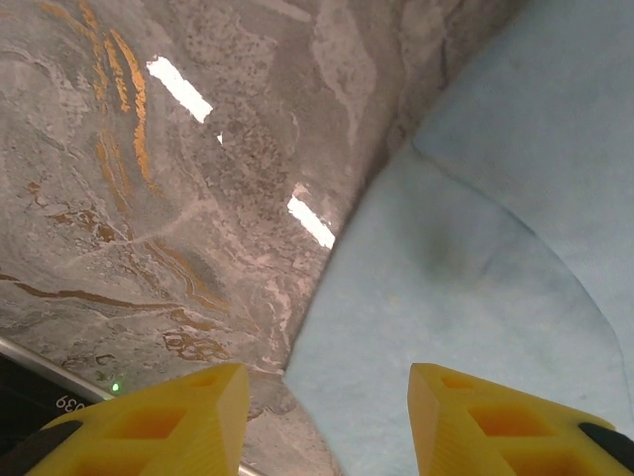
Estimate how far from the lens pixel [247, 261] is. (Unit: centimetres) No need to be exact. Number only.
12
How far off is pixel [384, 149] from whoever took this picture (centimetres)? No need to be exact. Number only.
10
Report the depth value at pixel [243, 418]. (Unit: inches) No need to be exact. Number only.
4
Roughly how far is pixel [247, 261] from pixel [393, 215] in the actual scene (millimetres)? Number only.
47
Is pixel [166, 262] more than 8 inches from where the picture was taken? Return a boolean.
false
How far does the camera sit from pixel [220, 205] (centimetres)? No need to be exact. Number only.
11
